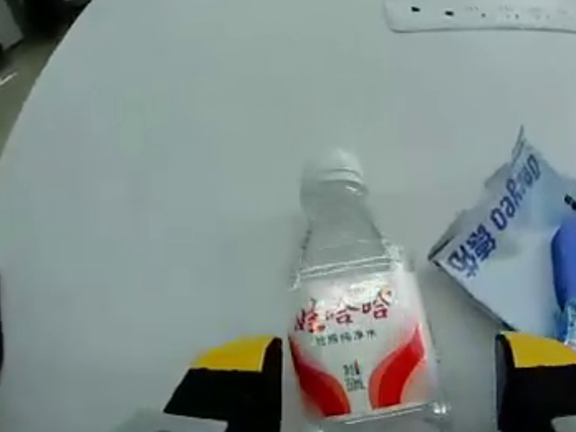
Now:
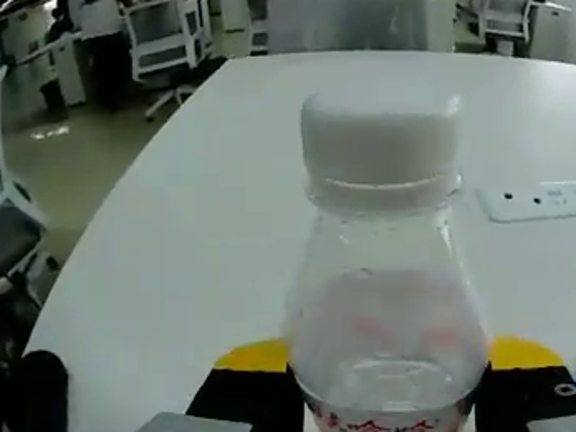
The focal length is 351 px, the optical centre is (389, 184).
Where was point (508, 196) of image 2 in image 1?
[416, 9]
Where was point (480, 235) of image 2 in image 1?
[381, 46]
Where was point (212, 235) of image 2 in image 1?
[115, 95]
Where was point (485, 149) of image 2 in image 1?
out of view
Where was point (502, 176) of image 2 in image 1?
out of view
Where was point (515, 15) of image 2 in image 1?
out of view
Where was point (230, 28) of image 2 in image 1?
out of view
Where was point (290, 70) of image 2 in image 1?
out of view
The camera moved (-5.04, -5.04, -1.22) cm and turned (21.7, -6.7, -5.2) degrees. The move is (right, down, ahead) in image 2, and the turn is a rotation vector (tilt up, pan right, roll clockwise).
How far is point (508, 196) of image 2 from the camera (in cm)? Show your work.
Same point in image 1: (416, 9)
Lens distortion: too large to triangulate
Estimated depth ≈ 36.1 cm
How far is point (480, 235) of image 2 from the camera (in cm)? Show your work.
Same point in image 1: (381, 46)
Lens distortion: too large to triangulate
Estimated depth ≈ 31.1 cm
